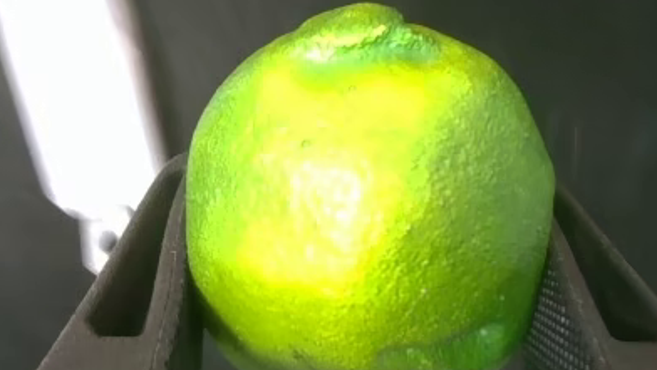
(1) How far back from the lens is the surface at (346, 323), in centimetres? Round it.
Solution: About 8 centimetres from the camera.
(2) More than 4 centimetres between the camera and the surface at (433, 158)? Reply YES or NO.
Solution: YES
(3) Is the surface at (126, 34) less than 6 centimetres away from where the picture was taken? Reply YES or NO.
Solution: NO
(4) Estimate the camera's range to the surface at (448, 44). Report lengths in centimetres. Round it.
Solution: 9 centimetres.
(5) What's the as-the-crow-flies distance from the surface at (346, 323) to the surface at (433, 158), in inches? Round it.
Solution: approx 1 inch
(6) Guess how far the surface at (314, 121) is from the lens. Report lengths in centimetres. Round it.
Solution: Roughly 8 centimetres from the viewpoint.
